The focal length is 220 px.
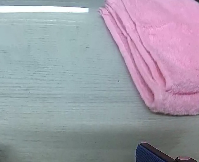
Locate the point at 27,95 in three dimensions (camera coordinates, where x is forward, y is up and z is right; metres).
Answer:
(0.187, -0.012, -0.062)

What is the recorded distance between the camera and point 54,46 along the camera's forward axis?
0.761 ft

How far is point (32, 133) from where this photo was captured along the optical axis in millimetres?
164

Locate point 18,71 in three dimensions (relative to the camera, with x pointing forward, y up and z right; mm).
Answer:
(202, 10, -77)

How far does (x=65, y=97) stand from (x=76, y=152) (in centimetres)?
5.1

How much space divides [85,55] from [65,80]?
4.1cm

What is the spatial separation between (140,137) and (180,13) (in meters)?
0.172

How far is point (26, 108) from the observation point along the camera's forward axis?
0.582 ft

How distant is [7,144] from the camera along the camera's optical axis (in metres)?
0.154

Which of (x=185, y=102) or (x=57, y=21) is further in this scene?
(x=57, y=21)

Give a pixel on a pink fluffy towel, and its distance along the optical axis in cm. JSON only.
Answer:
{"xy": [181, 50], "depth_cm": 21.4}

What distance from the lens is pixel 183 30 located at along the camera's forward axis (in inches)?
9.24

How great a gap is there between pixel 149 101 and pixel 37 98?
0.314ft

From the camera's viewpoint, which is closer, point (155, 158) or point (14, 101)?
point (155, 158)

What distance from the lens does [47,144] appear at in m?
0.160

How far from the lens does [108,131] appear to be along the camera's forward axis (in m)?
0.176

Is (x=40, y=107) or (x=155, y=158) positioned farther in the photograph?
(x=40, y=107)

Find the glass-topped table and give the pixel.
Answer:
(21, 74)

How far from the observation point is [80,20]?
26.9 cm
